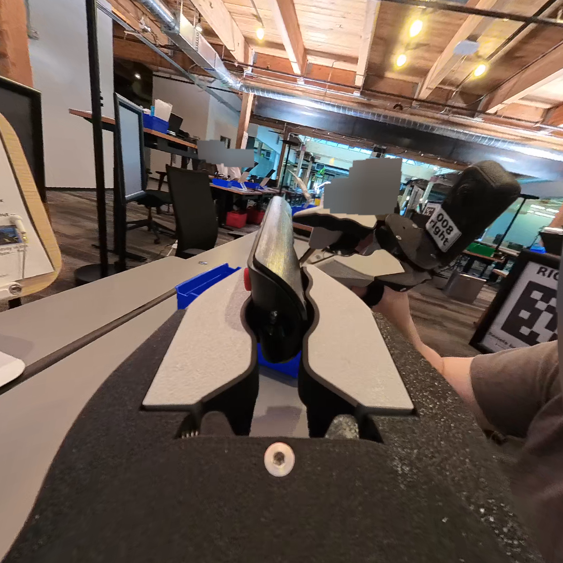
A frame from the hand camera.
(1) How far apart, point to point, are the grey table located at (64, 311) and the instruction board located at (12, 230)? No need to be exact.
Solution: ~0.2 m
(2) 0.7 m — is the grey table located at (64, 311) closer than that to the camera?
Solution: yes
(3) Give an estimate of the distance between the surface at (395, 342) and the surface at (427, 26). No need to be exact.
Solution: ~5.3 m
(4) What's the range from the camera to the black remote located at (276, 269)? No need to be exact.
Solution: ~0.1 m
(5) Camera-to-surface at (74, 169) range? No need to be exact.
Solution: ~4.4 m
